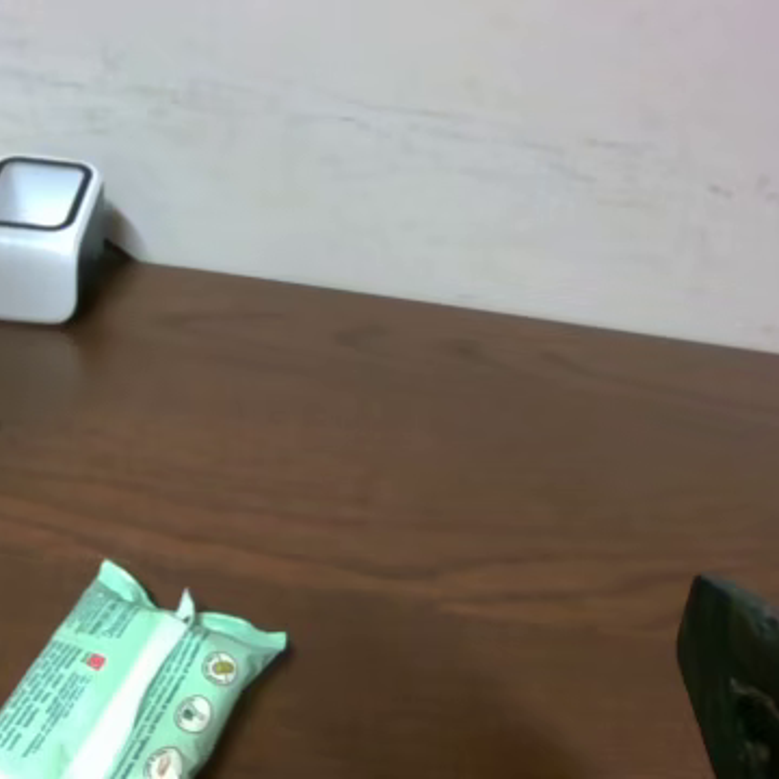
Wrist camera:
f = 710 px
1. What's the approach distance from the fingertips to the pale green wipes packet at pixel (139,674)?
Options: 17 mm | 57 mm | 31 mm | 102 mm
102 mm
2. how far to strafe and how far to raise or lower to aim at the pale green wipes packet at pixel (139,674)
Options: 59 mm to the left and 115 mm up | 59 mm to the right and 115 mm down | 59 mm to the right and 115 mm up | 59 mm to the left and 115 mm down
59 mm to the left and 115 mm down
